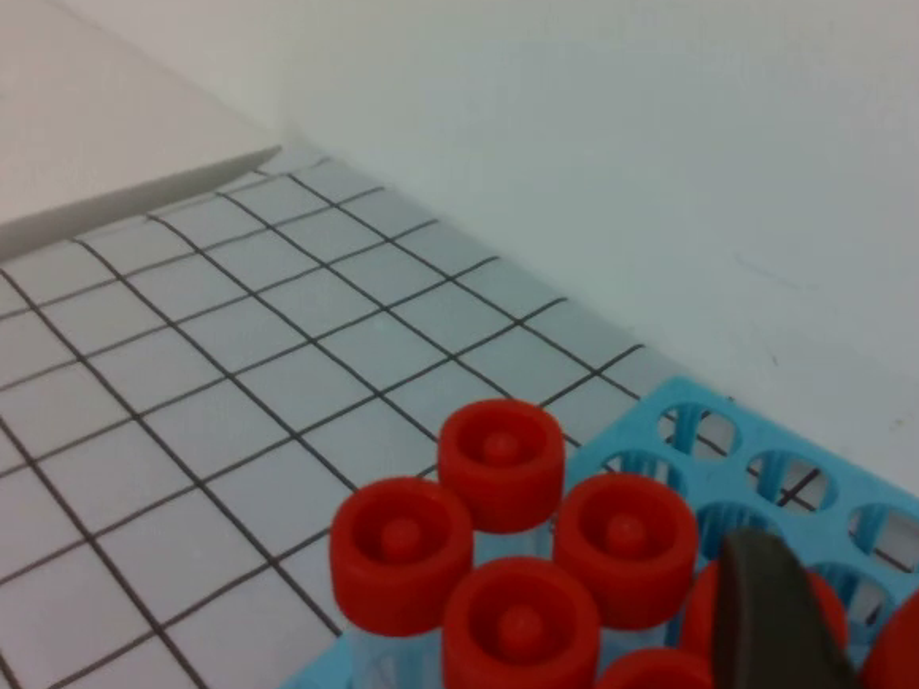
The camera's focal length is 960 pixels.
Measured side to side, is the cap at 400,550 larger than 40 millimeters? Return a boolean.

False

